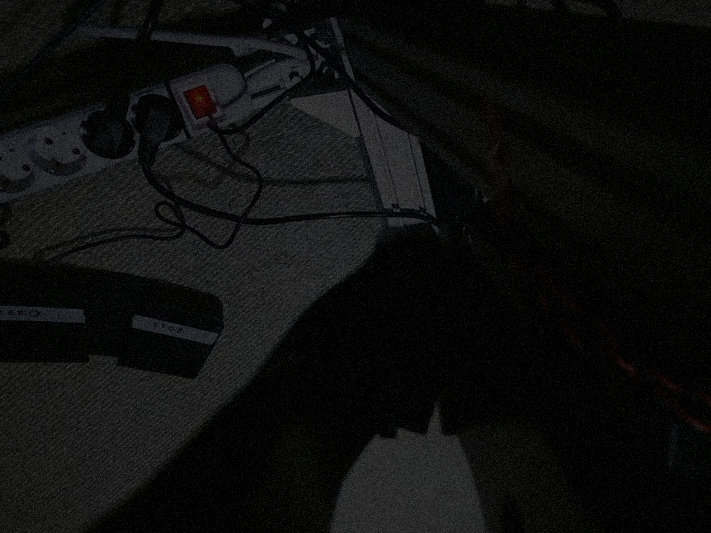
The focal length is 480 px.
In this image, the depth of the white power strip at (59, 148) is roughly 42.5cm.
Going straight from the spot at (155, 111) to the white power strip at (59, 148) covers 9.3cm.
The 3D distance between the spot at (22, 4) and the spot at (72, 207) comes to 18.1cm.
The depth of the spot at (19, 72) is 45.2cm.
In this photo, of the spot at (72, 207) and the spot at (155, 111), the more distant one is the spot at (72, 207).
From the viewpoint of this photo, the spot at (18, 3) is 42.8cm away.
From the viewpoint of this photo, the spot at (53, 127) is 41.5cm away.
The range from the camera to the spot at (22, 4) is 43.0cm.
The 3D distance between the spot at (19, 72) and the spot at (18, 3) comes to 5.5cm.
